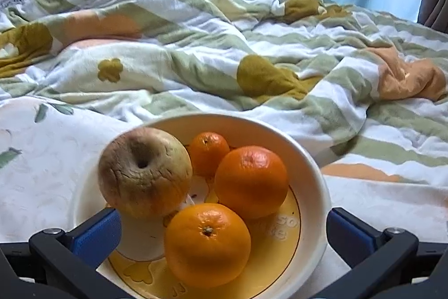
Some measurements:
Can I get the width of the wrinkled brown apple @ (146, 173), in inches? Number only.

2.7

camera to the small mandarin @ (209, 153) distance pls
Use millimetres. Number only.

273

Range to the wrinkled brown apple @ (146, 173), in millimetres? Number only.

221

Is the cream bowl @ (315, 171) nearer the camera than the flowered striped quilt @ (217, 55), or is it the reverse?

cream bowl

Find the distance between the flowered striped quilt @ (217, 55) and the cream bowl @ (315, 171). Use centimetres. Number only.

51.4

